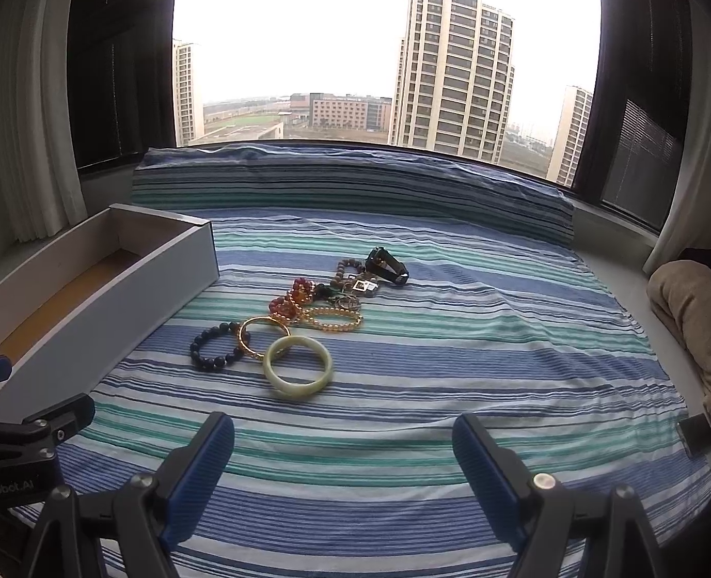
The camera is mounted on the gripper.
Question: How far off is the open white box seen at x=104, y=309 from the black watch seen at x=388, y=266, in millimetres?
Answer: 417 millimetres

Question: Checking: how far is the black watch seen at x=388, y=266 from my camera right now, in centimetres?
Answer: 51.5 centimetres

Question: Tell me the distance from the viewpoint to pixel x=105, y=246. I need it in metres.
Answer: 0.504 metres

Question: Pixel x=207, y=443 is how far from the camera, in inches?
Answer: 3.3 inches

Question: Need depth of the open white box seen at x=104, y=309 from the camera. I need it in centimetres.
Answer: 28.1 centimetres

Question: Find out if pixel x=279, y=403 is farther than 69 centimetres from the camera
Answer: no

